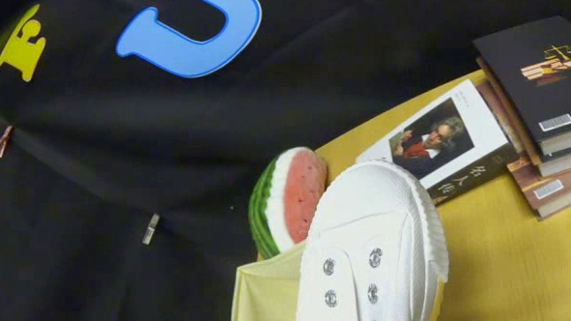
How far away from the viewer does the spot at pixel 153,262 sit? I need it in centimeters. 100.9 cm.
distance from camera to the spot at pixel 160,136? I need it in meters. 0.911 m.
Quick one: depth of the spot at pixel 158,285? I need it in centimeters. 96.8 cm.
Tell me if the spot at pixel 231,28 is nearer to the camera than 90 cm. Yes.
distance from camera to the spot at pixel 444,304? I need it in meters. 0.325 m.
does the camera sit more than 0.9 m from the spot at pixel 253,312 No.
